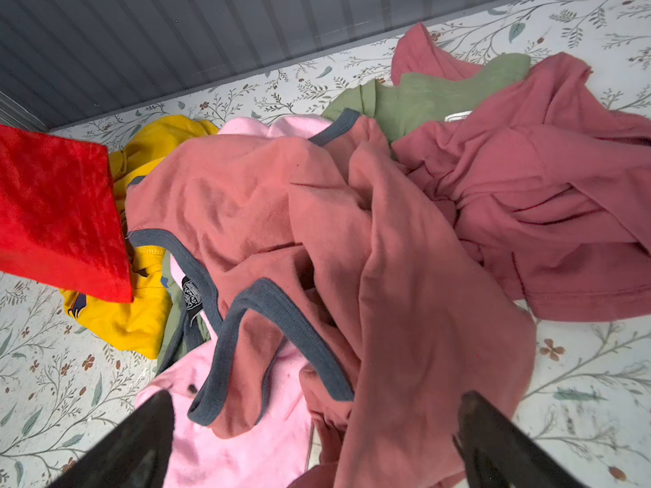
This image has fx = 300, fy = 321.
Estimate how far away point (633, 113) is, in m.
0.256
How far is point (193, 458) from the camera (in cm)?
26.4
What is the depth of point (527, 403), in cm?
21.0
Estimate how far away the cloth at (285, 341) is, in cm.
21.5
